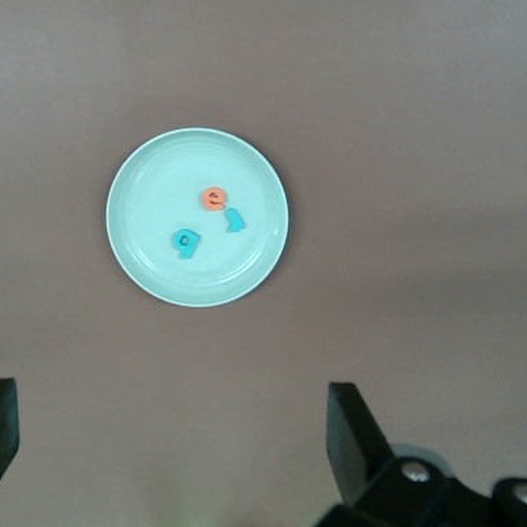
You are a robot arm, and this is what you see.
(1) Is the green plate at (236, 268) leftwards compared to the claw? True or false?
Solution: false
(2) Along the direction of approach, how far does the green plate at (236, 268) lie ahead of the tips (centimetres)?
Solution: ~42.9 cm
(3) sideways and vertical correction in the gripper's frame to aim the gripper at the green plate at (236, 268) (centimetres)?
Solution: 4.3 cm to the right / 6.6 cm down
